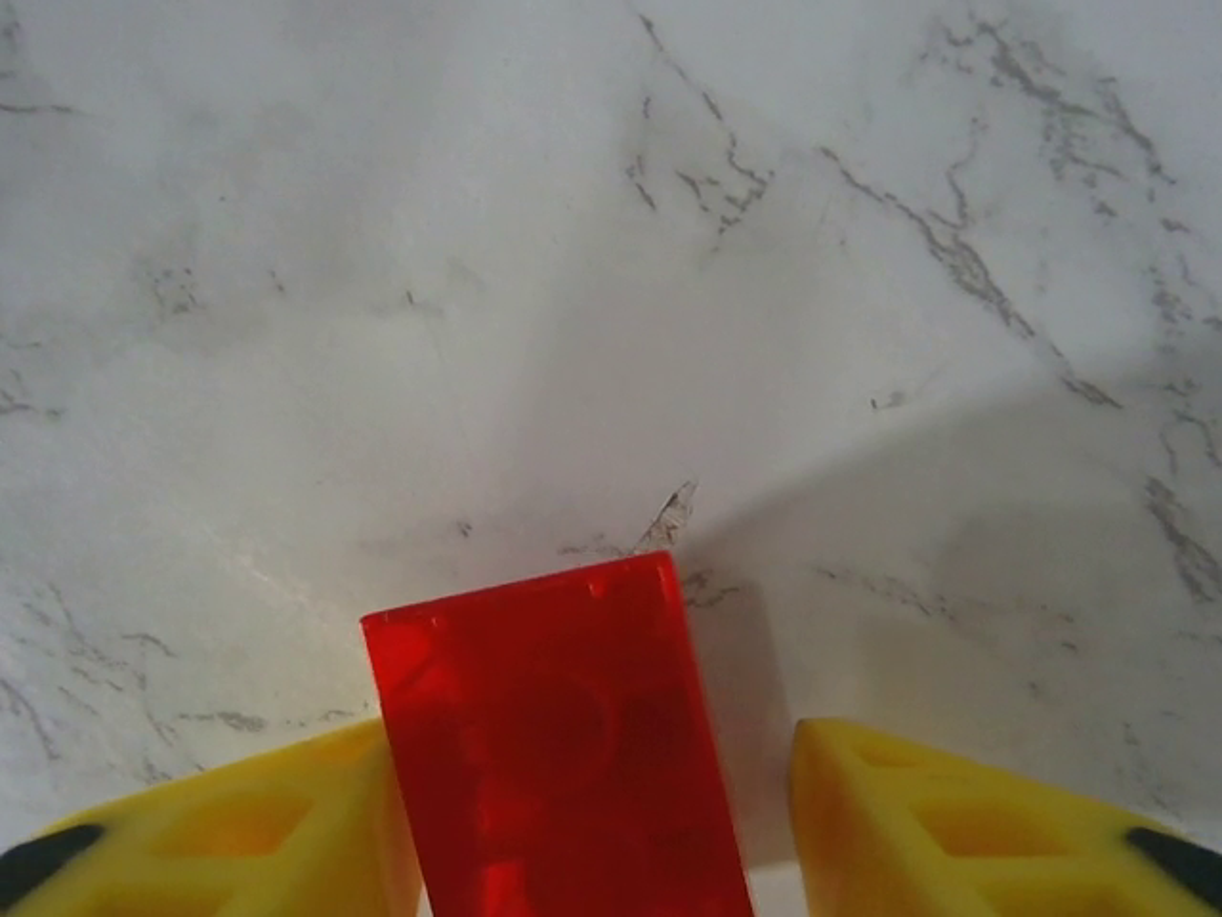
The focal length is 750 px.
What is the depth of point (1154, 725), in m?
0.09
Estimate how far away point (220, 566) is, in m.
0.10
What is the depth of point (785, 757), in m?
0.10
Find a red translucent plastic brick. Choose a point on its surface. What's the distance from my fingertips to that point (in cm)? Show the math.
Where the fingertips would meet: at (615, 754), depth ≈ 9.3 cm
Red translucent plastic brick: at (562, 788), depth ≈ 7.4 cm
Ahead = object depth - fingertip depth = 7.4 - 9.3 = -1.9 cm
Right of the fingertips ≈ -0.5 cm
Down from the fingertips ≈ -0.4 cm
Straight-line distance = √(ahead² + right² + down²) = √((-1.9)² + (-0.5)² + (-0.4)²) = 2.0 cm
